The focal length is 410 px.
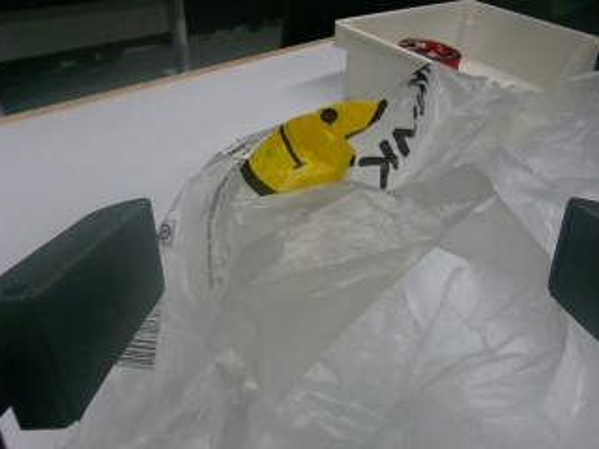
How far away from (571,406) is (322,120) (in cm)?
19.9

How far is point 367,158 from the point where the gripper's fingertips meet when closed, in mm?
115

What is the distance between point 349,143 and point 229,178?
68 mm

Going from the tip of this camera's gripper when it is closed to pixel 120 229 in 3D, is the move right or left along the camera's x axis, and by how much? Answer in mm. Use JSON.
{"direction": "left", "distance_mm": 51}

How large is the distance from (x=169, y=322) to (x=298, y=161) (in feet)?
0.316

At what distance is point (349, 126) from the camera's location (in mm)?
203

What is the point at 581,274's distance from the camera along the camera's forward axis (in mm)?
80

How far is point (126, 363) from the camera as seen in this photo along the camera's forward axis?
168 mm

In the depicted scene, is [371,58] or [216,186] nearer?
[216,186]

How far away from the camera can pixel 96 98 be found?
426 mm

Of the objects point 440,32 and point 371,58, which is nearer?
point 371,58

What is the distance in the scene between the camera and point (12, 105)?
1.590 meters

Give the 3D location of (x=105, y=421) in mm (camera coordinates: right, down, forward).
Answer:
(-74, 76, 160)

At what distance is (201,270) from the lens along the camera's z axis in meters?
0.217

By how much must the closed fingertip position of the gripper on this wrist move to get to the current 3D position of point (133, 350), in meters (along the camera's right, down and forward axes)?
(-0.086, 0.050, 0.062)

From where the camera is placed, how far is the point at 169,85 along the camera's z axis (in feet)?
1.516

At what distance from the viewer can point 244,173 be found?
0.209 m

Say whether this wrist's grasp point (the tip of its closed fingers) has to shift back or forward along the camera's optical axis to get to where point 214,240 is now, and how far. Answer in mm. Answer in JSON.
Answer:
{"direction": "forward", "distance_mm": 109}

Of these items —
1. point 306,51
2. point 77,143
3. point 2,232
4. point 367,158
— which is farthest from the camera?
point 306,51

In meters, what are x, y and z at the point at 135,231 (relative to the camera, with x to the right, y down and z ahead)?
(-0.032, 0.001, 0.083)

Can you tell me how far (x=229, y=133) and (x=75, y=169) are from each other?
13.3cm

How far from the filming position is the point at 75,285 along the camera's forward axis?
0.216ft

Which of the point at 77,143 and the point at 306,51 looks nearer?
the point at 77,143

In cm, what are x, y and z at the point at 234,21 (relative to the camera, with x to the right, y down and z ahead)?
(-35.8, -113.9, 229.8)

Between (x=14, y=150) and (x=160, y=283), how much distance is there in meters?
0.328

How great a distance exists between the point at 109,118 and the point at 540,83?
520 millimetres

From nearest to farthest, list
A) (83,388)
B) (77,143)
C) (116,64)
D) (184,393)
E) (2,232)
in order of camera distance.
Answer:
(83,388) < (184,393) < (2,232) < (77,143) < (116,64)
